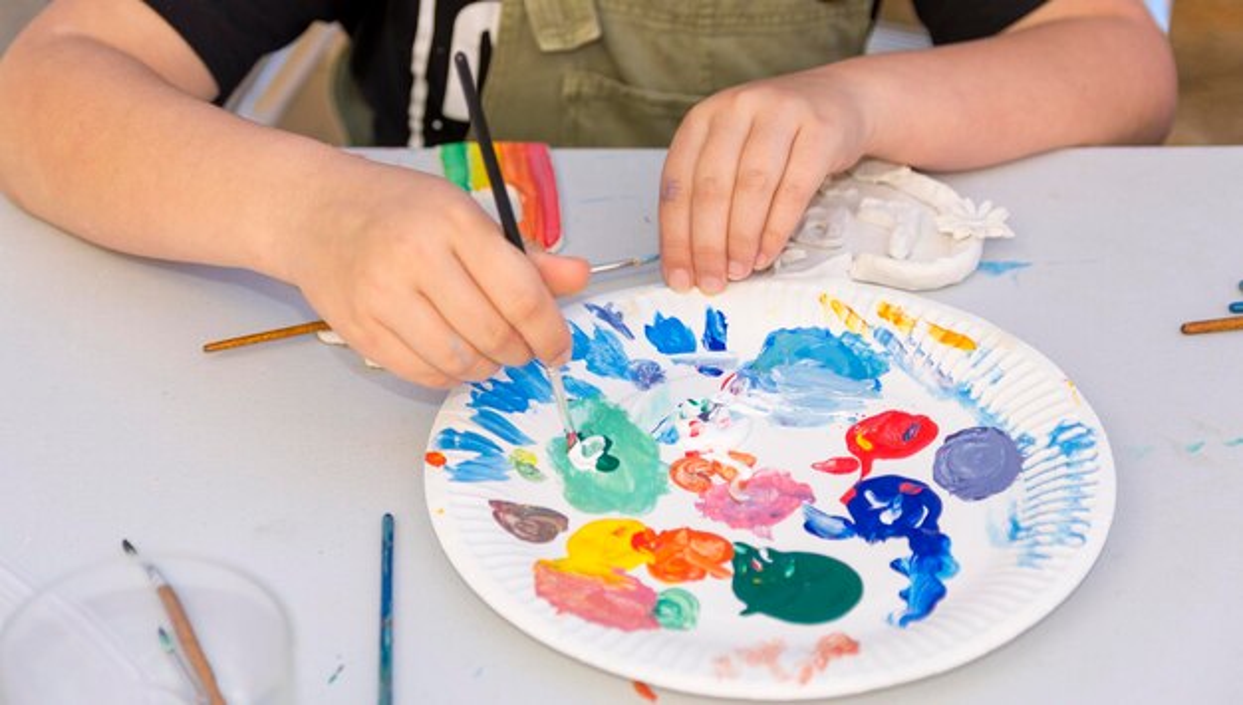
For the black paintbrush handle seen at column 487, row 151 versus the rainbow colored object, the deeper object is the rainbow colored object.
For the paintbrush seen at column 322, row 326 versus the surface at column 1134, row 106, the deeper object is the surface at column 1134, row 106.
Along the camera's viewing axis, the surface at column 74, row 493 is 0.664 m out.
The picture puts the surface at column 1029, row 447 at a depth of 0.670 m.
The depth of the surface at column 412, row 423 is 0.695 m.
